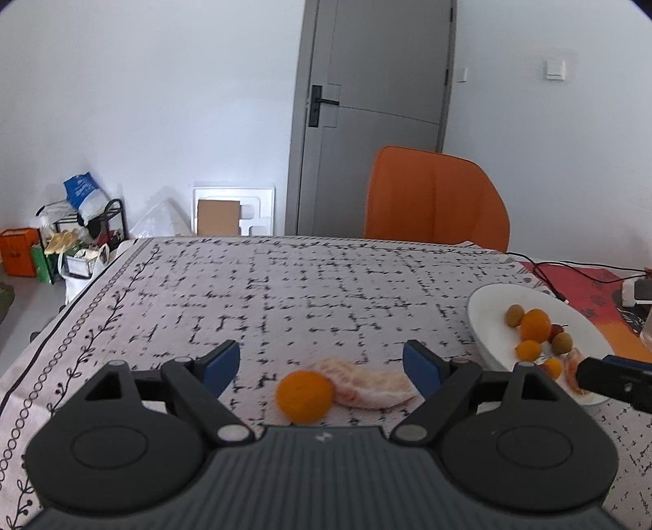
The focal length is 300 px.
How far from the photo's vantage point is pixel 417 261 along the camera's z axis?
0.455 metres

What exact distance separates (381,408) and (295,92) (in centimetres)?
157.3

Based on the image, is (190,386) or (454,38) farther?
(454,38)

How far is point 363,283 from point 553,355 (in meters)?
0.256

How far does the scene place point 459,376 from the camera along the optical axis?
0.084 metres

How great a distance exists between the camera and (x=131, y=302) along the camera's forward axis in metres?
0.291

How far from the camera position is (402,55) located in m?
1.327

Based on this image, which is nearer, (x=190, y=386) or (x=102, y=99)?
(x=190, y=386)

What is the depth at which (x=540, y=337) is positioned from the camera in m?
0.265

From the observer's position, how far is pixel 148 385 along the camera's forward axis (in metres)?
0.082

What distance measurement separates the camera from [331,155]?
156.6 cm

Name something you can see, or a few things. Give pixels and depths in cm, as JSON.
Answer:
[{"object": "table", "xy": [285, 285], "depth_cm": 35.5}, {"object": "peeled segment", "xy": [366, 383], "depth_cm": 21.5}]

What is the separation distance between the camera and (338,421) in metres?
0.200

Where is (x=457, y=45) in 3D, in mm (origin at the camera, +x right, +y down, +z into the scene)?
(781, -1325, 1264)

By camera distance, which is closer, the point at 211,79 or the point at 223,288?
the point at 223,288

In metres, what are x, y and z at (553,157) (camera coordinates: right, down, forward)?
(0.842, -0.418, 0.809)

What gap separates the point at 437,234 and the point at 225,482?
846mm

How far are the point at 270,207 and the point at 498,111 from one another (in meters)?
1.293
